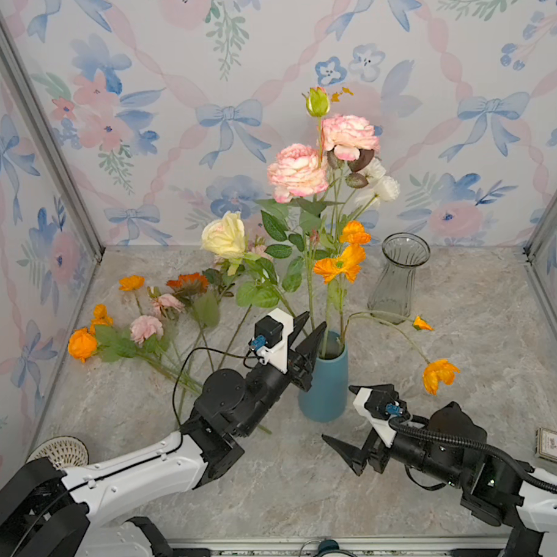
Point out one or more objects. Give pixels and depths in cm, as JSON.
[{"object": "clear glass vase", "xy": [391, 298], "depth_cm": 111.4}, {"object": "pink rose stem", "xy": [140, 328], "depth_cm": 99.6}, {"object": "orange ranunculus flower stem", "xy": [100, 337], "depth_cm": 101.0}]
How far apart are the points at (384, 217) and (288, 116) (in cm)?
37.7
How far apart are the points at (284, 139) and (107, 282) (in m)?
0.57
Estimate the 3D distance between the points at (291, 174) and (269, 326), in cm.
19.7
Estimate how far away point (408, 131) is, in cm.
100.9
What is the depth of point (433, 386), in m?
0.56
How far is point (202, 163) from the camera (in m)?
1.07
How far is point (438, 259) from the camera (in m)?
1.22
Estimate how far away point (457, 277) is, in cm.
117.9
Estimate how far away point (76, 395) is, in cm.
96.8
